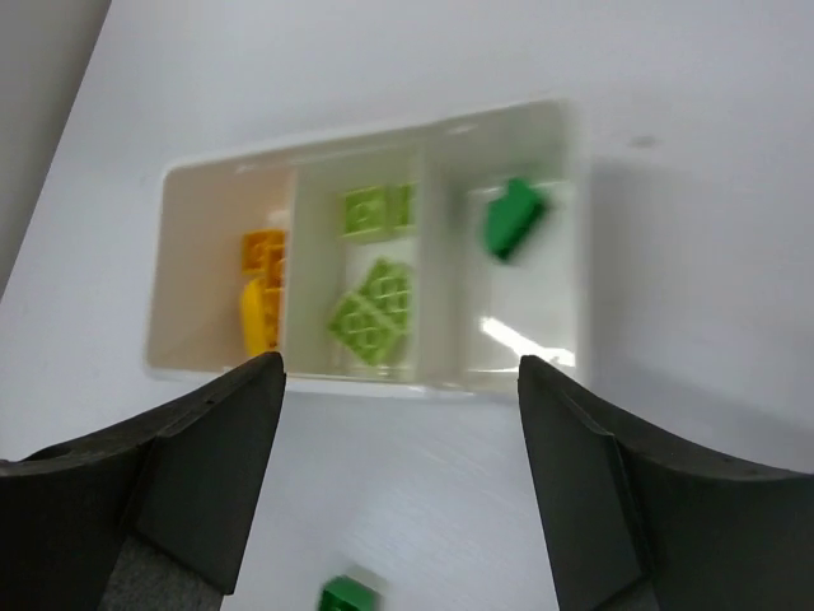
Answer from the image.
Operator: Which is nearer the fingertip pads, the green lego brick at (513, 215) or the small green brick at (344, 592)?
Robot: green lego brick
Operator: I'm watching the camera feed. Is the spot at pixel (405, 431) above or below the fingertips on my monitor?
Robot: below
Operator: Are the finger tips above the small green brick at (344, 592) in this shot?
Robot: yes
